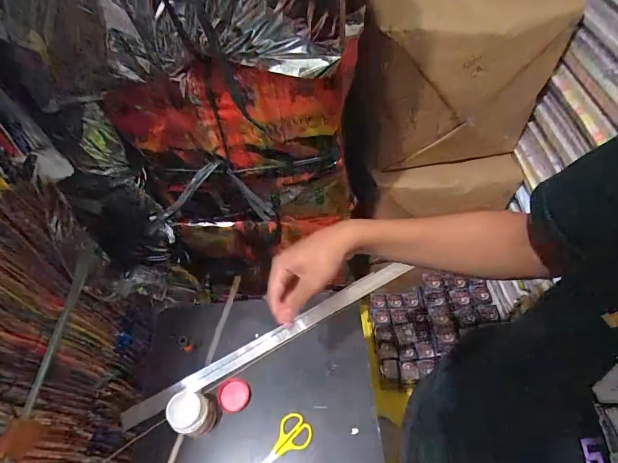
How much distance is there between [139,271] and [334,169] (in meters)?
0.498

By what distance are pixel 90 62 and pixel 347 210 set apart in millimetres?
524

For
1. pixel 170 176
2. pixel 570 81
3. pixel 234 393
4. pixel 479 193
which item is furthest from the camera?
pixel 479 193

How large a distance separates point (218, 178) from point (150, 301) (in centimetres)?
36.4

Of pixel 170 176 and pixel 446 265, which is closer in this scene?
pixel 446 265

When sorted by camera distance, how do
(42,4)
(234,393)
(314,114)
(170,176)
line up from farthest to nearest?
(170,176), (234,393), (314,114), (42,4)

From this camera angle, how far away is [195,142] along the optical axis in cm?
58.1

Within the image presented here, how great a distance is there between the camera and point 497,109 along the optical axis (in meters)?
0.816

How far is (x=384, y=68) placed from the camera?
654 millimetres

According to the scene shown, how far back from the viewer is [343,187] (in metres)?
0.734

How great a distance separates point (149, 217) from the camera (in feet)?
2.836

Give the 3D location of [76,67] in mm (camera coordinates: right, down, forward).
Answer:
(-296, -209, 464)

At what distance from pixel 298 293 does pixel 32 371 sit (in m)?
0.427

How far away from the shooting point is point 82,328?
2.111 feet

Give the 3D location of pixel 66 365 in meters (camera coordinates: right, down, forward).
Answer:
(-0.405, 0.223, 0.608)

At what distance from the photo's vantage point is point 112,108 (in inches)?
20.56

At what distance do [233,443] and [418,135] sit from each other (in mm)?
723

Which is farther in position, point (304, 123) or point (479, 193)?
point (479, 193)

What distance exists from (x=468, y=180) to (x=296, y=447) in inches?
29.16

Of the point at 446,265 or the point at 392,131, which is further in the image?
the point at 392,131

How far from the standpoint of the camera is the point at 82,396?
628 mm

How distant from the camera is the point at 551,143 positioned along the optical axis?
34.47 inches

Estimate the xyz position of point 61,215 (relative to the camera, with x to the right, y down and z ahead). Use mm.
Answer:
(-416, -26, 612)
